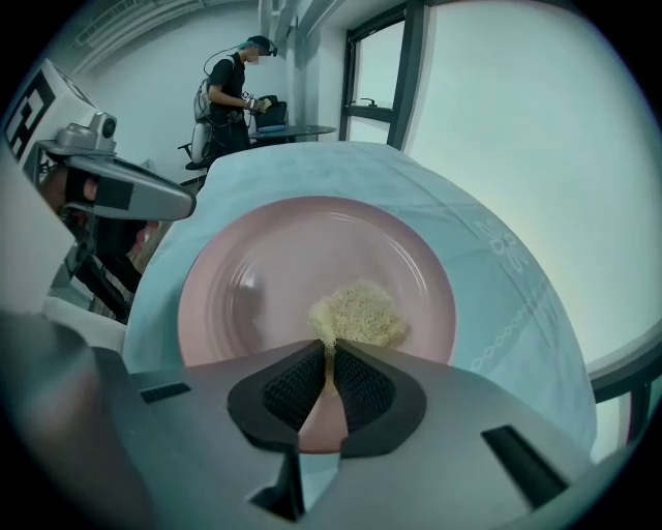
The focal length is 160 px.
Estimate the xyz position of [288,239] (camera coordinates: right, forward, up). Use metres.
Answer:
(-0.057, 0.200, 0.031)

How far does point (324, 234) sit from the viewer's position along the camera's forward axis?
20.8 cm

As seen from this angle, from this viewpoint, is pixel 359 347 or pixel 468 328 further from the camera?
pixel 468 328

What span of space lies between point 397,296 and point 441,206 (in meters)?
0.274

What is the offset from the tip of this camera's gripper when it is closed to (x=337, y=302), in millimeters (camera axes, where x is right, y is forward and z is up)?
(12, 27, 18)

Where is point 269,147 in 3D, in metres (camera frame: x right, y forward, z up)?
(-0.250, 0.519, 0.465)

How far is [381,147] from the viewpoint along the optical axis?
0.591 meters

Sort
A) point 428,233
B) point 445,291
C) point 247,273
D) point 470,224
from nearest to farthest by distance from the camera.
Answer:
point 445,291, point 247,273, point 428,233, point 470,224

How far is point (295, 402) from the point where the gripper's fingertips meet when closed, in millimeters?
47

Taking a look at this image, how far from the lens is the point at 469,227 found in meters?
0.260

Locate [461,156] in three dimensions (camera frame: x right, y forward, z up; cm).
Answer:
(65.4, 55.2, 53.3)

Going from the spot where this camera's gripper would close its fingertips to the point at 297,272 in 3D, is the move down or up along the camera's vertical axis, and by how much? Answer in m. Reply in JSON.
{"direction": "up", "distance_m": 0.042}

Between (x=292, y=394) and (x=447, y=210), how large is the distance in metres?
0.399

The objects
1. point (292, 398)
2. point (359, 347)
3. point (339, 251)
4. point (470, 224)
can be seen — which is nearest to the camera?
point (292, 398)

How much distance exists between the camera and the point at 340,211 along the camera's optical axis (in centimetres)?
21.6

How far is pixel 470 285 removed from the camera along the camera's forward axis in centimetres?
17.5

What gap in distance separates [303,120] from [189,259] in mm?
2503

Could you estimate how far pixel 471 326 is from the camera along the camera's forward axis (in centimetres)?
14.0

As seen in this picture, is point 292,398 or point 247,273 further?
point 247,273

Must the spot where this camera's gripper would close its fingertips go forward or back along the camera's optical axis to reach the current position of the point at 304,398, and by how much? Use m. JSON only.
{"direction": "back", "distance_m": 0.030}

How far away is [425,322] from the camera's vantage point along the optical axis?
13.1cm

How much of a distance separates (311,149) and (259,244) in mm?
487

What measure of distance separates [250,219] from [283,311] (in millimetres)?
123

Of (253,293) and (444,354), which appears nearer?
(444,354)

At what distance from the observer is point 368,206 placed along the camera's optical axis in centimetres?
20.7

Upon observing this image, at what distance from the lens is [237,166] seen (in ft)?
1.279
